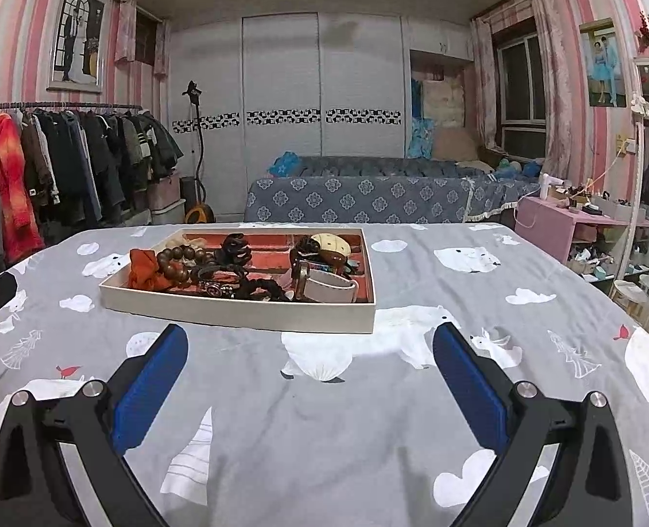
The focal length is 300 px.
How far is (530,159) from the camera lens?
237.2 centimetres

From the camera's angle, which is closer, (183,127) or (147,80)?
(147,80)

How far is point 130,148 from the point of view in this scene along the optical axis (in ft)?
5.823

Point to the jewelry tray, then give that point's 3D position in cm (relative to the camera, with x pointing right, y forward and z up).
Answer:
(230, 310), at (-9.2, 28.4, -4.7)

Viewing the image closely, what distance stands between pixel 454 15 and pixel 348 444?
4268mm

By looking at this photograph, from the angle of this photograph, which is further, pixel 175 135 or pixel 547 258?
pixel 175 135

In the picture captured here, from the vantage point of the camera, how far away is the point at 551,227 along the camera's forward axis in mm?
1316

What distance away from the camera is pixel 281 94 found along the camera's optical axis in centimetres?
306.9

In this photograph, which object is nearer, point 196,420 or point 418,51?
point 196,420

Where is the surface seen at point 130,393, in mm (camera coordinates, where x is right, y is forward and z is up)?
(-52, 64, -37)

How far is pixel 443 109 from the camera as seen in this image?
125.91 inches

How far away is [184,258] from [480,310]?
0.416 m

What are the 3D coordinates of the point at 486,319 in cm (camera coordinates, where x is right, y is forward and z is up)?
(17.5, 28.8, -6.2)

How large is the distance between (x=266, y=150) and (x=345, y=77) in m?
1.280

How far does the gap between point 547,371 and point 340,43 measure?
12.201ft

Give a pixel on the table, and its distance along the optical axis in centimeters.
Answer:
(308,444), 17.0 centimeters

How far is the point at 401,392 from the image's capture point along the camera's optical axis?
211mm

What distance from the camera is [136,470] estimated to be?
12.9 centimetres

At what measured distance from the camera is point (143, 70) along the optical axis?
93.94 inches
